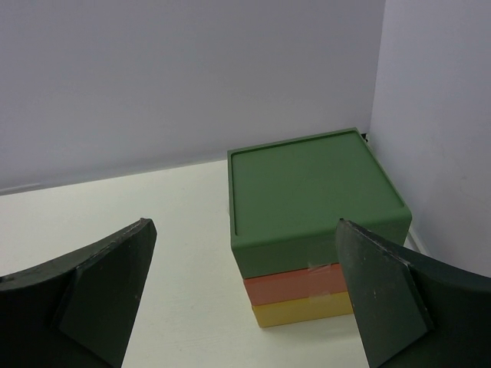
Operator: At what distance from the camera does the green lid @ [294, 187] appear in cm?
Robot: 37.5
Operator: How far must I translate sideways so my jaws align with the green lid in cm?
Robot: 6.3 to the right
